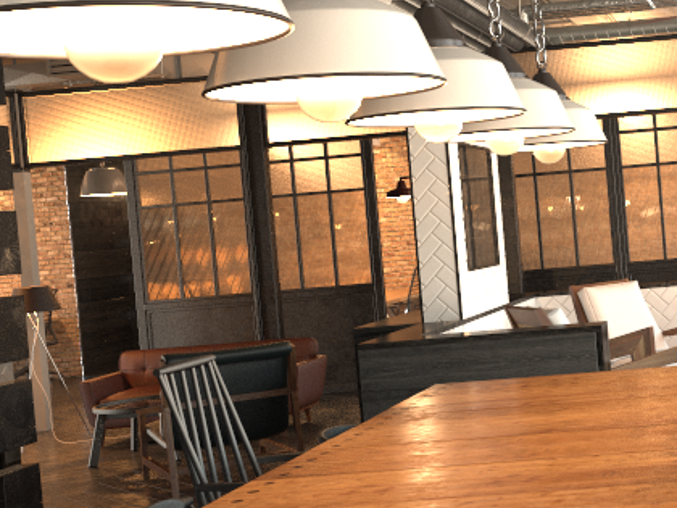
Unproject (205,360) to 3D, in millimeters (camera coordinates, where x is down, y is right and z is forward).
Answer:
(304, -352, 4087)

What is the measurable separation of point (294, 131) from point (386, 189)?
15.8 ft

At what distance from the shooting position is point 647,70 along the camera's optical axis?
10.3m

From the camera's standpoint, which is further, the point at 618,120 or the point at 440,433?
the point at 618,120

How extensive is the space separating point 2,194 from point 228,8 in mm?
16404

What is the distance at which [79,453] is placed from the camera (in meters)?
10.2

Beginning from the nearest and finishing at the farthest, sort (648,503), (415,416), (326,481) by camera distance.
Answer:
(648,503) → (326,481) → (415,416)

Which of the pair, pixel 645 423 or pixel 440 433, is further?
pixel 440 433

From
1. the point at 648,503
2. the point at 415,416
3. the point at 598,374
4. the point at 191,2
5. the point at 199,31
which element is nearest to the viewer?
the point at 191,2

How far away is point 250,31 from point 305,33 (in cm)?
38

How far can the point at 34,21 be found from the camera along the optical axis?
163 cm

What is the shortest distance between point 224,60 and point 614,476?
1251 mm

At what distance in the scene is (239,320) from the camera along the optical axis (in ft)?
41.0

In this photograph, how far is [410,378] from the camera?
6585mm

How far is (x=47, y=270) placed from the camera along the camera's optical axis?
17230 mm

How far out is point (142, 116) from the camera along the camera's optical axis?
11.6 metres

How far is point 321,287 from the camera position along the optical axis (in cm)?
1225

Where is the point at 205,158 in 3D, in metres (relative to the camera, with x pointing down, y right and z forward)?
(-0.84, -1.09, 12.54)

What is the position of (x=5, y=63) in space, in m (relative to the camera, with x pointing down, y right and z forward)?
(-1.65, -2.75, 12.85)

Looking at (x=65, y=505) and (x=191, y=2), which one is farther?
(x=65, y=505)

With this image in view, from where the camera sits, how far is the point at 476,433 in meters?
3.58

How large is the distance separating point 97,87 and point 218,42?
10.2m

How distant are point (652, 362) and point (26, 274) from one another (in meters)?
6.39
